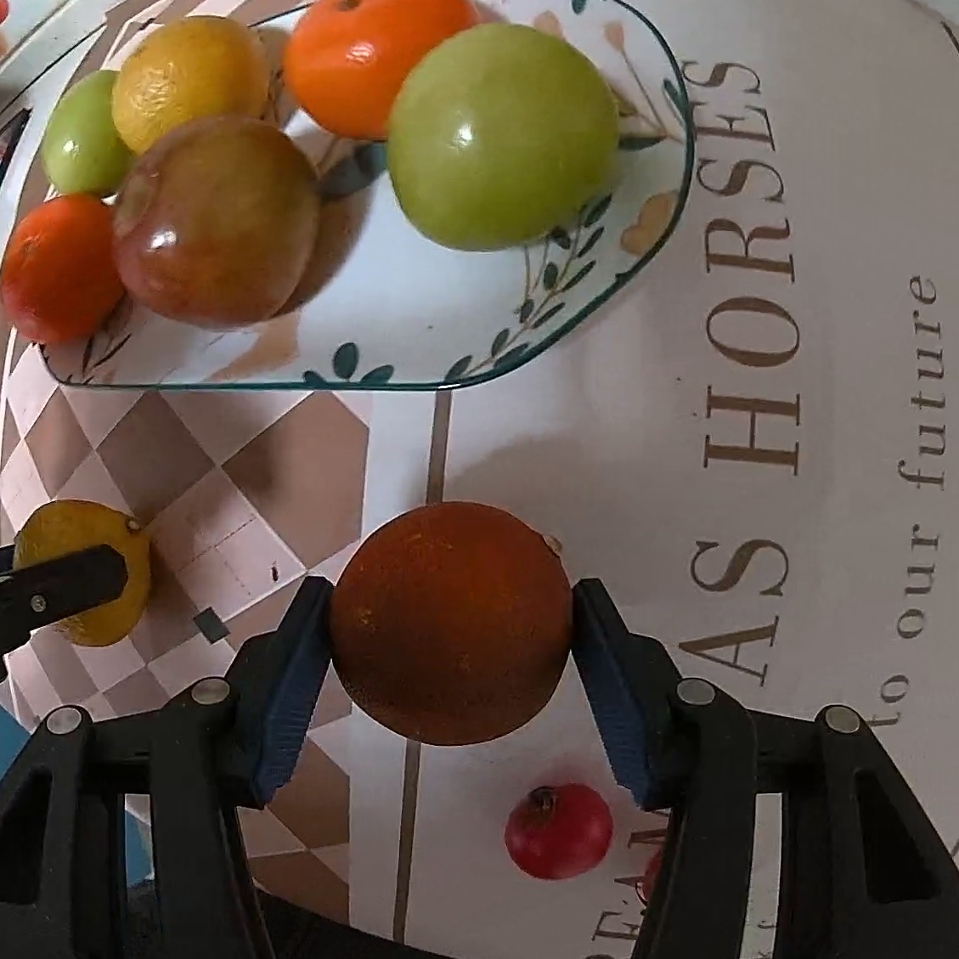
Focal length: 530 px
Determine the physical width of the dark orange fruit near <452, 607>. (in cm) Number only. 4.5
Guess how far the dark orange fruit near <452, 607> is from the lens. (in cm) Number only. 8.6
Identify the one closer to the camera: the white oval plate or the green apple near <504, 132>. green apple
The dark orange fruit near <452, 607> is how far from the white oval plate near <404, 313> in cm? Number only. 8.6
